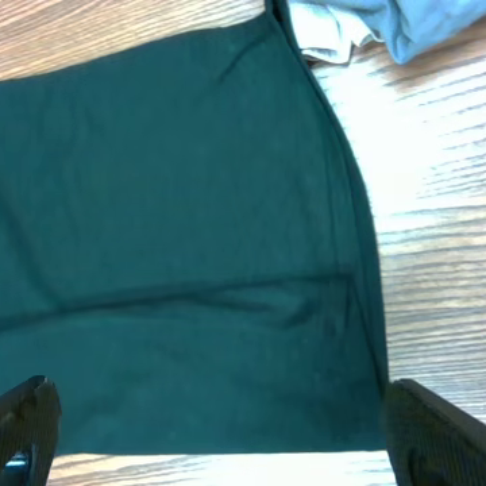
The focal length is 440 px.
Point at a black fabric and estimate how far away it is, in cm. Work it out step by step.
Pixel: (84, 224)
Endpoints: (69, 68), (94, 451)
Apparent size = √((94 − 69)² + (451 − 68)²) = 384 px
Real size ≈ 32.4 cm
Distance from the camera = focal length × real size ÷ apparent size = 440 × 32.4 ÷ 384 = 37.1 cm
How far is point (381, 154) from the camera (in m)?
0.296
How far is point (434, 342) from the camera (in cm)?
29.4
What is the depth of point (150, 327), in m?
0.351
